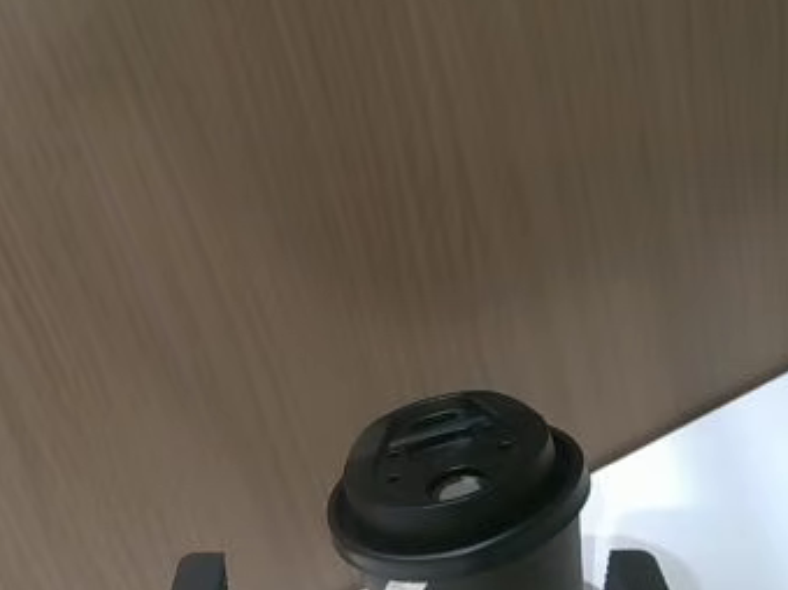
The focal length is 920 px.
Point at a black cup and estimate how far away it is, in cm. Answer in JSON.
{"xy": [456, 505], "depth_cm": 28.1}
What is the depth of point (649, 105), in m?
0.423
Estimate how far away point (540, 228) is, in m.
0.418
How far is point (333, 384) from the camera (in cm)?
39.9
